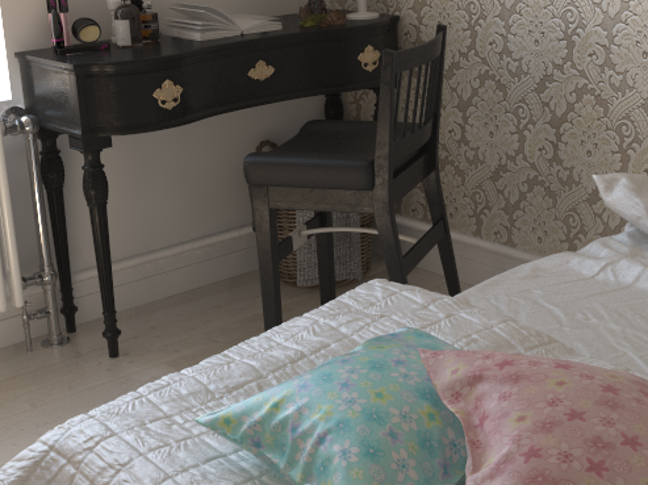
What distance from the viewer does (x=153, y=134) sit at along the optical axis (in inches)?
140

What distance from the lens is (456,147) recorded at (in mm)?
3533

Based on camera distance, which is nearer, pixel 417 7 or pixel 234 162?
pixel 417 7

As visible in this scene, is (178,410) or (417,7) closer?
(178,410)

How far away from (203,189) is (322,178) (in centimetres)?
94

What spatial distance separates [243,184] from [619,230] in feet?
4.21

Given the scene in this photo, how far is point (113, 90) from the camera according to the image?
3.00m

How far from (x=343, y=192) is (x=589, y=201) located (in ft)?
2.44

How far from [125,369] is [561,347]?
1.64 meters

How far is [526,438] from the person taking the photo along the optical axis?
4.31ft

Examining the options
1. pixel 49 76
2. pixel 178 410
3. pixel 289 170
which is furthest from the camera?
pixel 49 76

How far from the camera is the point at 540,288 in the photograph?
7.24ft

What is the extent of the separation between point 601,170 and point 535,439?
191 cm

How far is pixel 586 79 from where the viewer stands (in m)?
3.06

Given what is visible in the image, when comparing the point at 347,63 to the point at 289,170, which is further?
the point at 347,63

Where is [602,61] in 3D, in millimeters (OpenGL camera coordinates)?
(736, 479, -2997)

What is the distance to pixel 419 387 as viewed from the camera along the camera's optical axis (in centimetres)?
150

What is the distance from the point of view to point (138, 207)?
11.7ft

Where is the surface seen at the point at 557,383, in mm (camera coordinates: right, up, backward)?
(278, -167, -1377)

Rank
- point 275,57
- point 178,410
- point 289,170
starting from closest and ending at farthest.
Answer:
point 178,410 → point 289,170 → point 275,57

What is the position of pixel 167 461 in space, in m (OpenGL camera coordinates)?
(-0.21, -0.29, -1.62)

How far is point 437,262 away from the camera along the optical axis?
12.2 feet

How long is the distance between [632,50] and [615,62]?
0.07 metres
